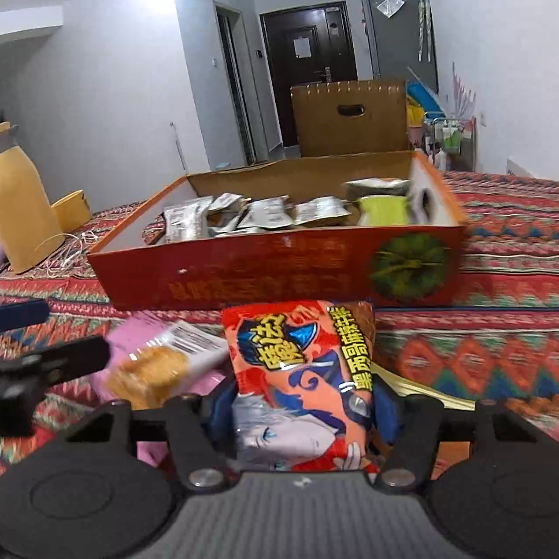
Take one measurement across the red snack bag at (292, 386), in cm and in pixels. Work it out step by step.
True span ≈ 5.2 cm
Endpoints: (238, 387), (371, 385)
Apparent span = √((371 − 238)² + (387 − 385)²) = 133 px
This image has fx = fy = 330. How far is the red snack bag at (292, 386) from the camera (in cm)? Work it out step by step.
Distance = focal length × true span ÷ apparent span = 330 × 5.2 ÷ 133 = 12.9 cm
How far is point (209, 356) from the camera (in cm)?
19.7
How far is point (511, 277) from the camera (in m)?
0.254
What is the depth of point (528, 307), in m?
0.222
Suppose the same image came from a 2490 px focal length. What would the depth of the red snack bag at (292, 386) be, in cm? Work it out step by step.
Distance = focal length × true span ÷ apparent span = 2490 × 5.2 ÷ 133 = 97.4 cm
